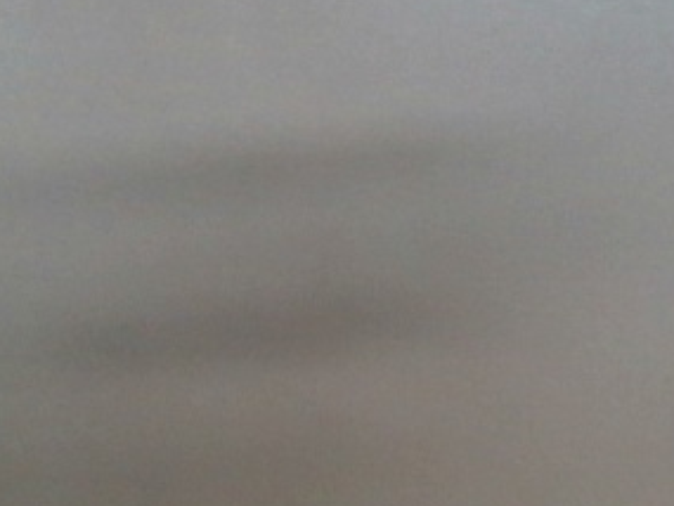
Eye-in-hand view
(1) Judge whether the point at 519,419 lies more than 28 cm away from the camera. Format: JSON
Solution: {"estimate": true}
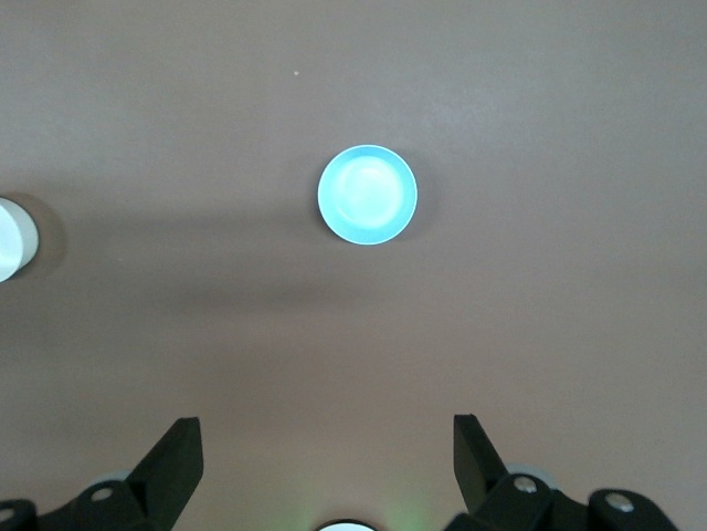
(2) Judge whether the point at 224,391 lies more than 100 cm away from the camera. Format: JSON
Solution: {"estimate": false}
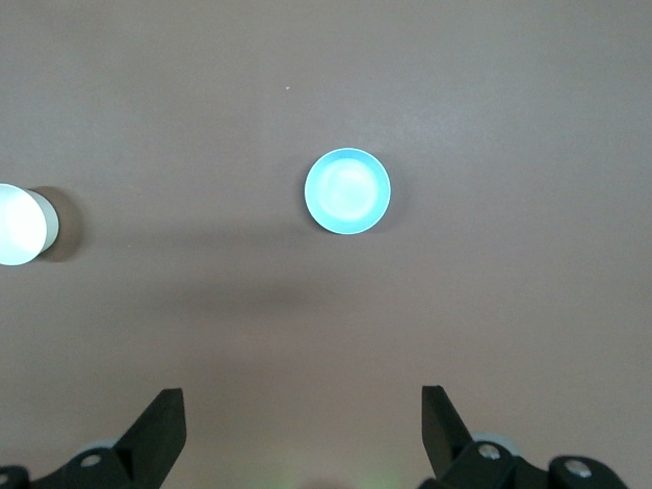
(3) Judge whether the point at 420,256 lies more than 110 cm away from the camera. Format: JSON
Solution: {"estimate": false}
